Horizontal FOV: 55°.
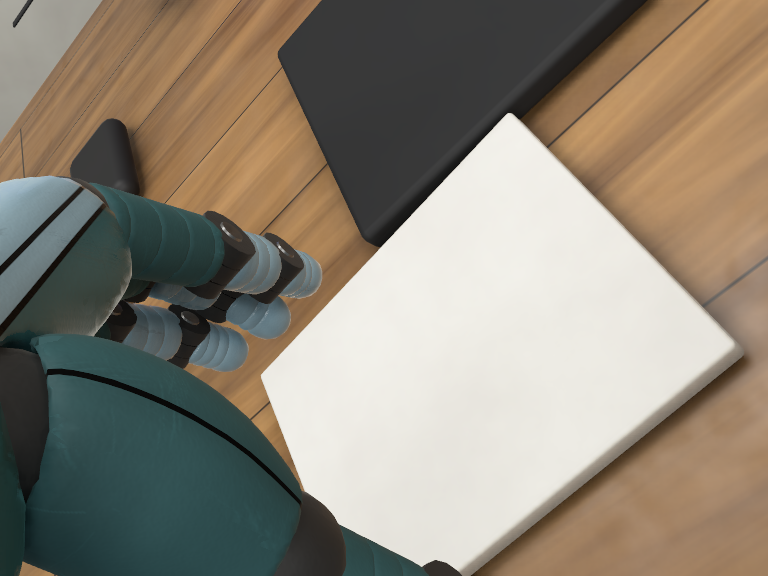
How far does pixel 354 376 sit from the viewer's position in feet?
1.52

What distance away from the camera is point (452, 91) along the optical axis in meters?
0.48

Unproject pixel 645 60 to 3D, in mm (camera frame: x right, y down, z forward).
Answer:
(148, -129, 417)

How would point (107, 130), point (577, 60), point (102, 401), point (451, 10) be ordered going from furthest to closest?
point (107, 130) > point (451, 10) > point (577, 60) > point (102, 401)

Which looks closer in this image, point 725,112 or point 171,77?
point 725,112

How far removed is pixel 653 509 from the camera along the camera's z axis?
341mm

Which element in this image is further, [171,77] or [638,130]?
[171,77]

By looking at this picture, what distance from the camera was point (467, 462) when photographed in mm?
392

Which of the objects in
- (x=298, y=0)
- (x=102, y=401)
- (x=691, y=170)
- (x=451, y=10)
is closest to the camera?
(x=102, y=401)

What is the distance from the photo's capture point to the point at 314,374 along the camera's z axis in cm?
48.8

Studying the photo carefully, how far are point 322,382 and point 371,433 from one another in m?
0.06

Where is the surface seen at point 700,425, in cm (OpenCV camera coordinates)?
(14.5, 6.3, 33.8)

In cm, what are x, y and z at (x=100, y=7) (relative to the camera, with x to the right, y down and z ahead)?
(-38.7, -38.2, 100.4)

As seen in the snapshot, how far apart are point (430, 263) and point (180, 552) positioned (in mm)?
378

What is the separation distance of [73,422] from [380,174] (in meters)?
0.44

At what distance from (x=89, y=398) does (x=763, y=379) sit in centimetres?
32.2

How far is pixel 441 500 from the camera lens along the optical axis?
0.40m

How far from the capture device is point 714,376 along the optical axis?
1.103 ft

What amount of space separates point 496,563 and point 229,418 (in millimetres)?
332

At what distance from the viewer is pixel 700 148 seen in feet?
1.24

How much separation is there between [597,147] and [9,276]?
0.38 metres

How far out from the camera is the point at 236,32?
735 millimetres

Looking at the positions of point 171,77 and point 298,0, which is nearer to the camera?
point 298,0
